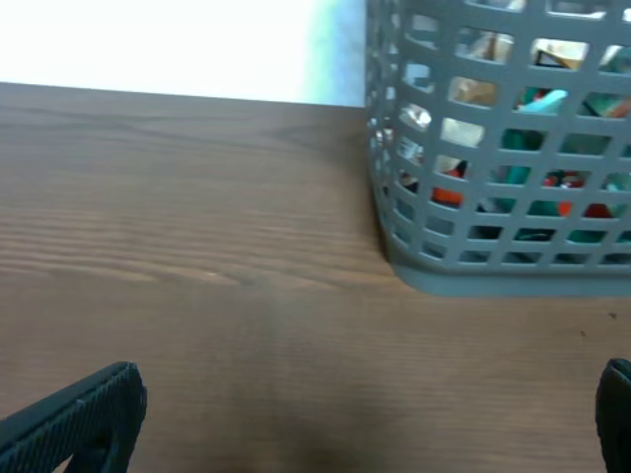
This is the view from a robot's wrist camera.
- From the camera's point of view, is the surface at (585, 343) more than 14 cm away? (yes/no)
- Yes.
